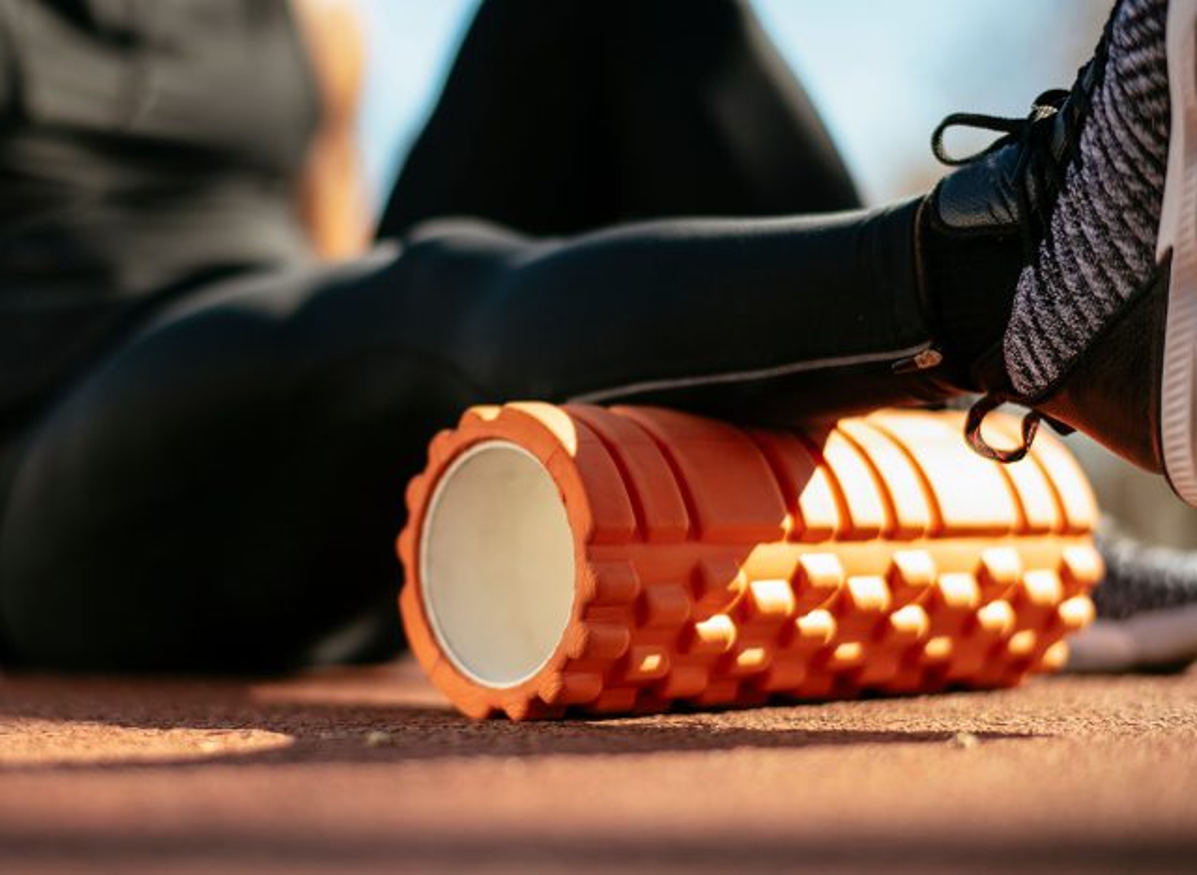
Not the length, the width: how wide is the orange foam roller at (x=735, y=561)? In mm, please. Roughly is fine.

127 mm

How long is the orange foam roller at (x=735, y=561)? In mm, please. Roughly is fine.

320 mm

How far is the orange foam roller at (x=735, y=561) from where the picture was taken? In mm, please. Roughly is fine.

1015 mm

